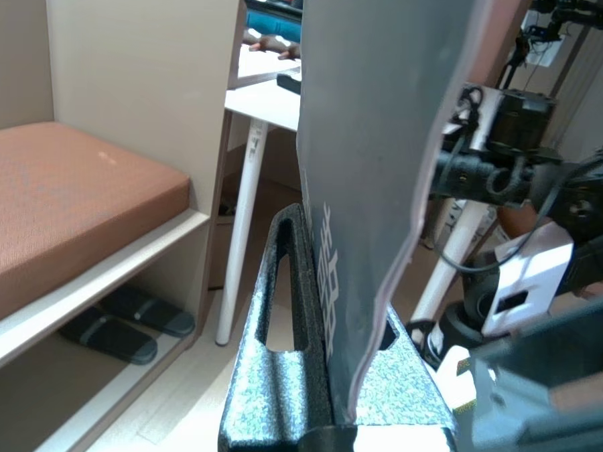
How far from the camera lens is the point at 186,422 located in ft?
3.350

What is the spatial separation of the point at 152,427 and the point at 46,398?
0.808 ft

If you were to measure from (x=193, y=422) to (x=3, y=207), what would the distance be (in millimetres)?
652

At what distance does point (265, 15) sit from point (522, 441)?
1.293 metres

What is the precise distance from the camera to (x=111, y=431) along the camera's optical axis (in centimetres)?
95.1

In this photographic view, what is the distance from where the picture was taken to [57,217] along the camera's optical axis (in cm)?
71.9

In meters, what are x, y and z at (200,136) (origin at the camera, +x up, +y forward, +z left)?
(0.194, 0.944, 0.222)

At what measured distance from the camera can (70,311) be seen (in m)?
0.671

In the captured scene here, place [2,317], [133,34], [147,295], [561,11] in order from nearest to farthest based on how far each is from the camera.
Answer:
[2,317], [133,34], [147,295], [561,11]

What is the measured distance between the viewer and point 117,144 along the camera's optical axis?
1.034 m

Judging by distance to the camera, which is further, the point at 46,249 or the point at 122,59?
the point at 122,59

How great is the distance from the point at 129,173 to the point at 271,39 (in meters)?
0.587

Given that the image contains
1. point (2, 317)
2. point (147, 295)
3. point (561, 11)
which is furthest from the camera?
point (561, 11)

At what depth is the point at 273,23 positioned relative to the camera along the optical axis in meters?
1.266

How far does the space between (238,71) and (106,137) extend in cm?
39.5

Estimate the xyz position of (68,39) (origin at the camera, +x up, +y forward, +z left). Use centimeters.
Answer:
(42.5, 95.6, 53.0)

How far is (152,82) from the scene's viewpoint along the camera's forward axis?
92.8 cm

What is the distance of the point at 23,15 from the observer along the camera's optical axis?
896mm

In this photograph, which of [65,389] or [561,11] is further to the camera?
[561,11]

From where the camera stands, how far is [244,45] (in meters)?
1.231

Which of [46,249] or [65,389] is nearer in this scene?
[46,249]

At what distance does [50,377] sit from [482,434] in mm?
1013

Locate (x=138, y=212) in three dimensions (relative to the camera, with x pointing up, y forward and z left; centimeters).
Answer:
(2.6, 84.3, 32.5)
